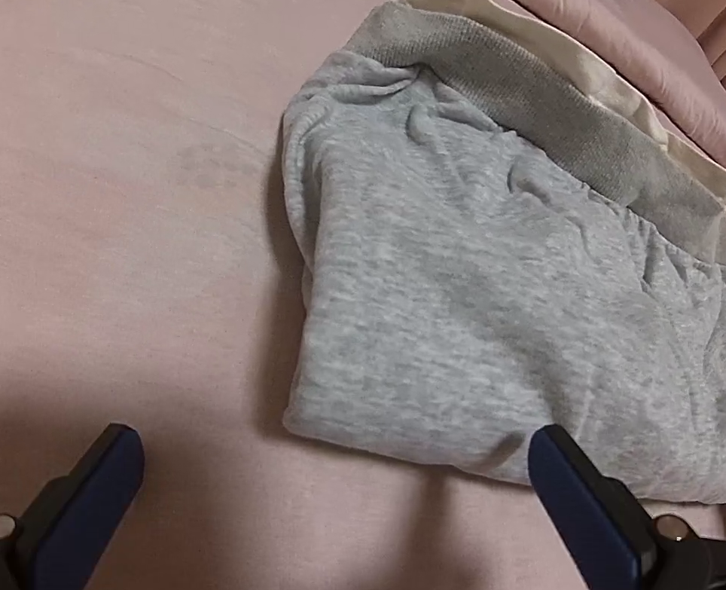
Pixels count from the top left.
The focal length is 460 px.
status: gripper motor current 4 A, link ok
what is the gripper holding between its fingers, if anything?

nothing right now

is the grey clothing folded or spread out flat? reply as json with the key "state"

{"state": "folded"}

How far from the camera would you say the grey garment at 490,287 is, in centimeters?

13.7

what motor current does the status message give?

the gripper motor current is 4 A.

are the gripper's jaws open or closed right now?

they're open

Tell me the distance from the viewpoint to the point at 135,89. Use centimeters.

17.6

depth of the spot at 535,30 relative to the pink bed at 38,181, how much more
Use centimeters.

3.6

